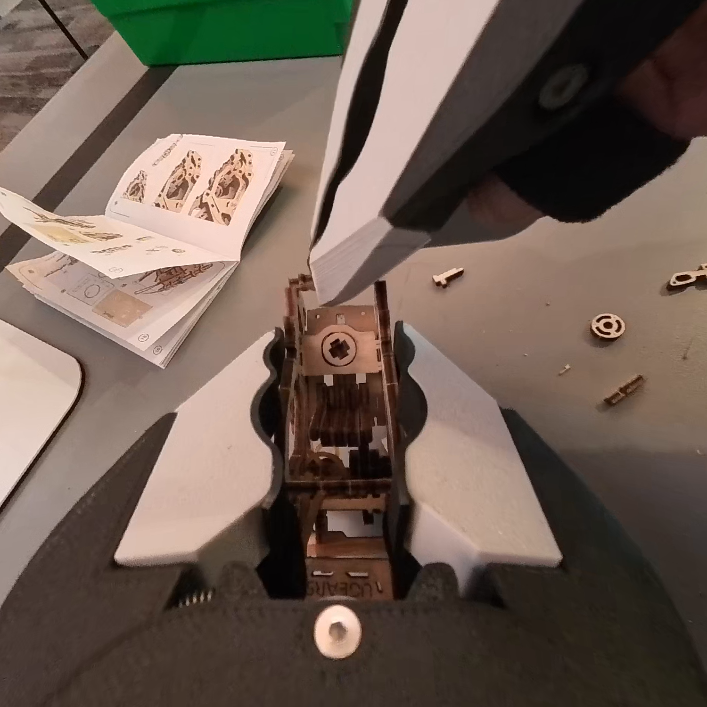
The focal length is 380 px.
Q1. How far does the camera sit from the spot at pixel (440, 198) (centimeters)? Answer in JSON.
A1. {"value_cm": 8}

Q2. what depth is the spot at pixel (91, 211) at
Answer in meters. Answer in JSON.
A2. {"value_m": 0.34}

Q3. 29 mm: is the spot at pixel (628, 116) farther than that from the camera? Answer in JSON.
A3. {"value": true}

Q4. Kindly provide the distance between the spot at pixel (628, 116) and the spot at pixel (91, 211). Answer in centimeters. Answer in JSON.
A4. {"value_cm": 40}

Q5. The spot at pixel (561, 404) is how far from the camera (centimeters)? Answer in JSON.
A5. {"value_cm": 17}

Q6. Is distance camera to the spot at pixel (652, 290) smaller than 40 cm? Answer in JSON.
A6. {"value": true}

